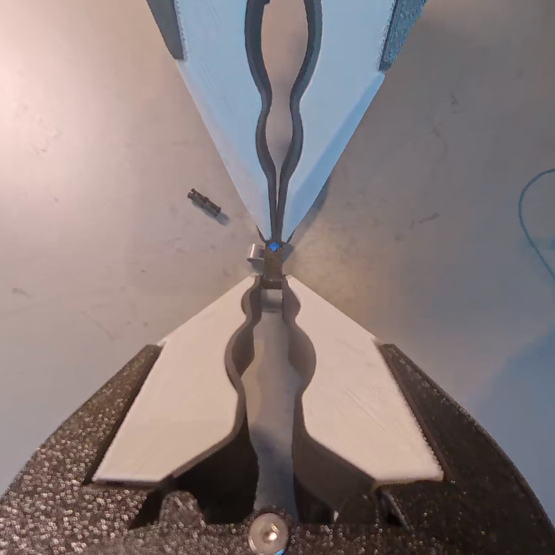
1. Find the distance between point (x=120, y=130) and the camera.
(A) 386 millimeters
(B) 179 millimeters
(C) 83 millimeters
B
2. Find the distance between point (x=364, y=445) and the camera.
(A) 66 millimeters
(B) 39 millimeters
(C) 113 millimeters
A
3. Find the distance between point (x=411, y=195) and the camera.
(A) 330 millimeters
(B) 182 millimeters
B
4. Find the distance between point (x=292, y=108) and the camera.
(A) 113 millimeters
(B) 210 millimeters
A
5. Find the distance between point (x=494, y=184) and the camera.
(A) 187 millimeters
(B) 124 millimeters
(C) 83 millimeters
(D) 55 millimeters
A
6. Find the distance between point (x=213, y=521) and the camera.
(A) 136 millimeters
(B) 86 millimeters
A
